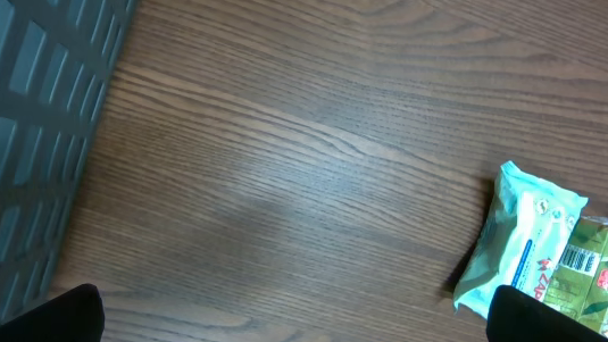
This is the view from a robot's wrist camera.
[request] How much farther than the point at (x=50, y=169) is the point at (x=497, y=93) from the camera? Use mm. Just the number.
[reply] 138
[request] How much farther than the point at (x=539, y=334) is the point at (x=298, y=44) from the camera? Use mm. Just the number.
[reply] 221
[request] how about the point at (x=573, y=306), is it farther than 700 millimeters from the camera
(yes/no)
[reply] no
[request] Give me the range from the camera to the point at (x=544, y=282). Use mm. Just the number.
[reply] 289
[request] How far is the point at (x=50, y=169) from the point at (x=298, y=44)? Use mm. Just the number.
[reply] 195
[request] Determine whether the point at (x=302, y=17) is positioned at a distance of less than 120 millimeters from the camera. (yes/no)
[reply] no
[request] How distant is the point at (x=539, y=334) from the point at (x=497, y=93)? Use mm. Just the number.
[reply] 292
